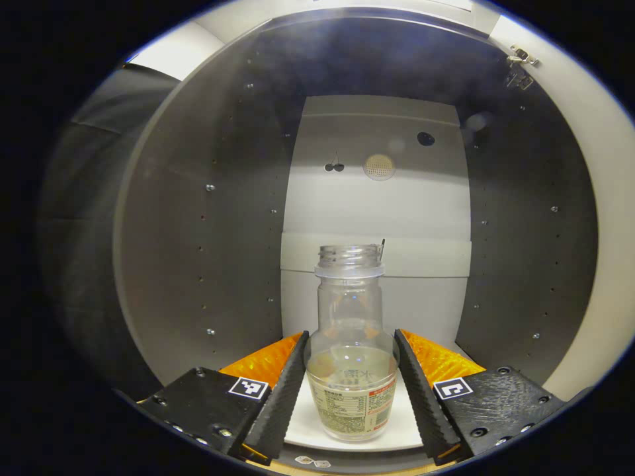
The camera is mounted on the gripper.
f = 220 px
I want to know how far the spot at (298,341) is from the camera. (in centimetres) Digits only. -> 12.8
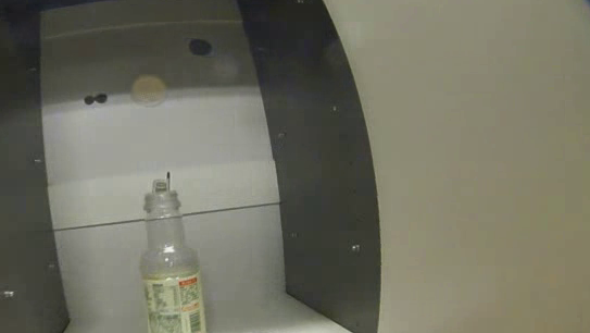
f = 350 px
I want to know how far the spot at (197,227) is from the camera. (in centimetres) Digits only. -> 50.4
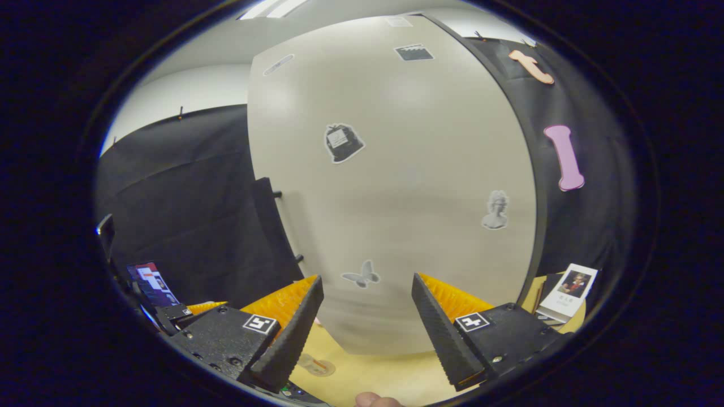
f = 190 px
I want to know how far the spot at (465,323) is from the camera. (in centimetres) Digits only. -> 6.1
